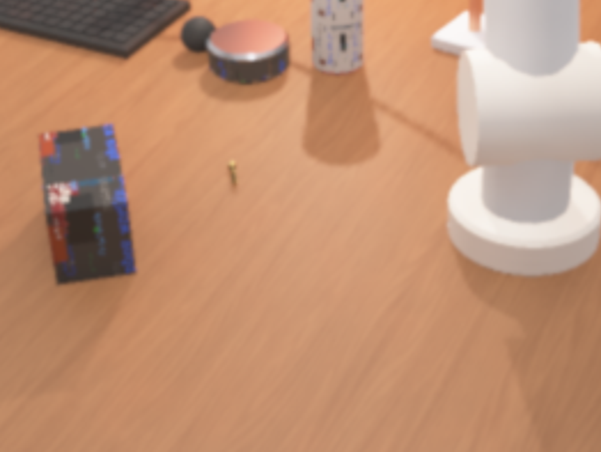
The can at [338, 5] lies at a distance from the spot at pixel [379, 184] of about 214 mm.
Looking through the camera, the can at [338, 5] is about 1254 mm away.
From the viewpoint of this photo, the box at [86, 205] is 998 mm away.
In the depth comparison of the spot at pixel [560, 141] and the spot at pixel [379, 184], the closer one is the spot at pixel [560, 141].
Measured from the camera, the spot at pixel [113, 237] is 1018 mm away.
